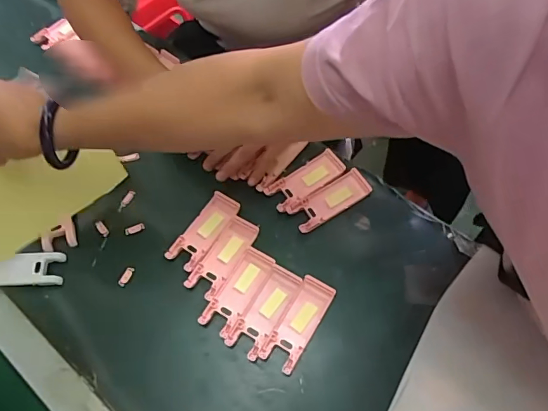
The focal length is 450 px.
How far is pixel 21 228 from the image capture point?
0.538 metres

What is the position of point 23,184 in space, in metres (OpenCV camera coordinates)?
(-0.293, -0.024, 0.521)

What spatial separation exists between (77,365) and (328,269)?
0.298 meters

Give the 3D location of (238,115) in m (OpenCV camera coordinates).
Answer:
(-0.028, -0.071, 0.352)

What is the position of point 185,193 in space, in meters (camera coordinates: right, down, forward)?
(-0.115, -0.016, 0.579)

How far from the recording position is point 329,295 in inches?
20.03

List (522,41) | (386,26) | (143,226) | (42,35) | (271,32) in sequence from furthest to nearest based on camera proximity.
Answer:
(42,35) > (271,32) > (143,226) > (386,26) > (522,41)

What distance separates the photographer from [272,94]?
0.342m

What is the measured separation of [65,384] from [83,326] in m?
0.062

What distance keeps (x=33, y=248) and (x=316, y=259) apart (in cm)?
34.2

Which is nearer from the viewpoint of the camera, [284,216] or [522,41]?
[522,41]

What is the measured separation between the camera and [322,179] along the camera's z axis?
57.8cm

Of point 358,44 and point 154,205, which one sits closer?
point 358,44

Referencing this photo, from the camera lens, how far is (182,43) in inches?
31.96

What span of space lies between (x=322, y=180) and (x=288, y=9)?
0.786ft

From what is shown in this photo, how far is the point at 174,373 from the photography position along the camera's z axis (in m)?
0.473

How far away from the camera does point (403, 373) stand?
0.468m

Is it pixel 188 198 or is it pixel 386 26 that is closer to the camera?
pixel 386 26

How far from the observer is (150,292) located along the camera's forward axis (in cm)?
52.2

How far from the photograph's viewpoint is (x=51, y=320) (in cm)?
50.8

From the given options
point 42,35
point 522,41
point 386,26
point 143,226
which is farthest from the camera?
point 42,35

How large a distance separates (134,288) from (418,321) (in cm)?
32.9

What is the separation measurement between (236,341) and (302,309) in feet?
0.266
